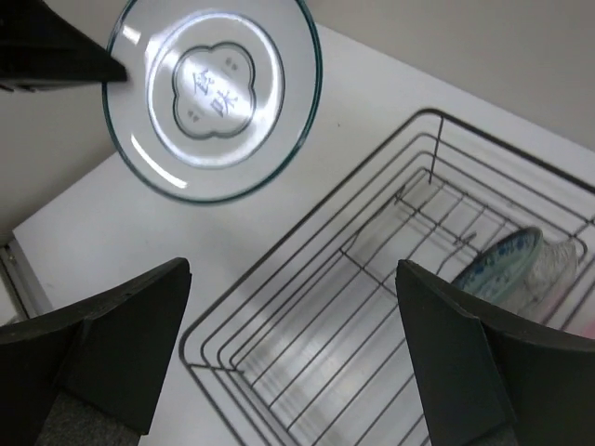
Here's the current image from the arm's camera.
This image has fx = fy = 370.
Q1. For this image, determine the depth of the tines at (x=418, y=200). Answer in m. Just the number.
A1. 0.52

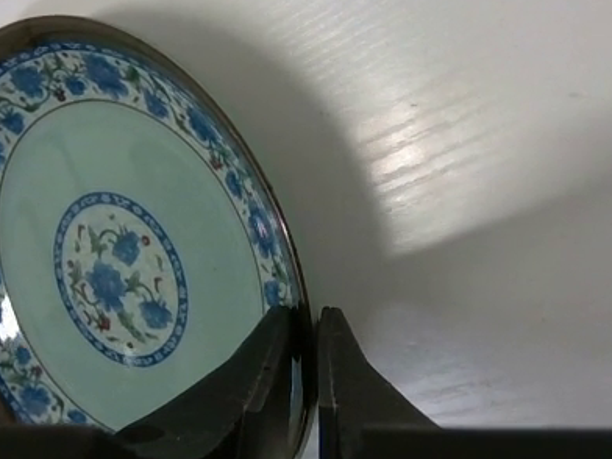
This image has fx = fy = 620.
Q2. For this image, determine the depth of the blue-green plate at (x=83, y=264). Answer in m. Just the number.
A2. 0.19

